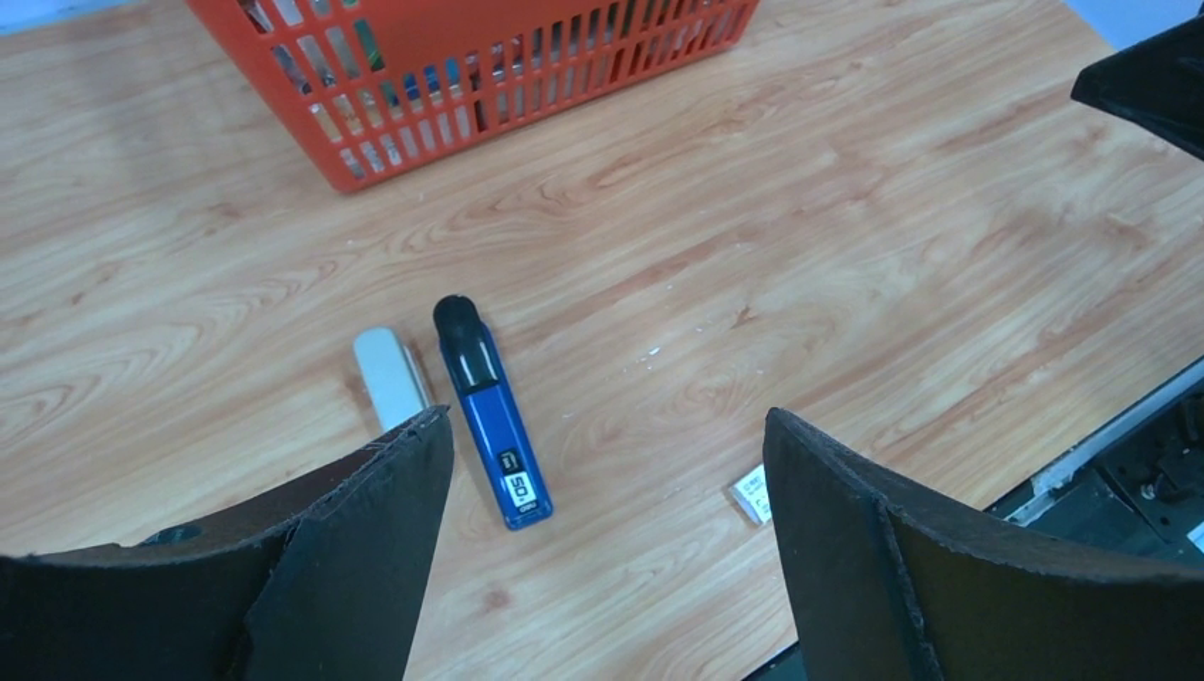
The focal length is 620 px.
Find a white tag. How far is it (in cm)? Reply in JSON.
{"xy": [750, 493], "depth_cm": 39.9}
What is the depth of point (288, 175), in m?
0.48
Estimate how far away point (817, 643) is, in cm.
11.1
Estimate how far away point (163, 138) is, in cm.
48.1
